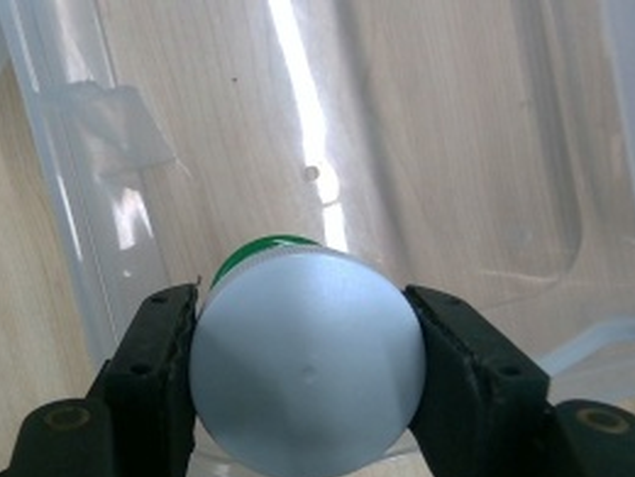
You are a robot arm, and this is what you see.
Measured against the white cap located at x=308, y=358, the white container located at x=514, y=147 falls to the right in the image.
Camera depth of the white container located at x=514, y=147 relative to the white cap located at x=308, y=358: farther.
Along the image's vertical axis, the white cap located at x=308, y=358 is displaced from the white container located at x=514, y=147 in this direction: down.
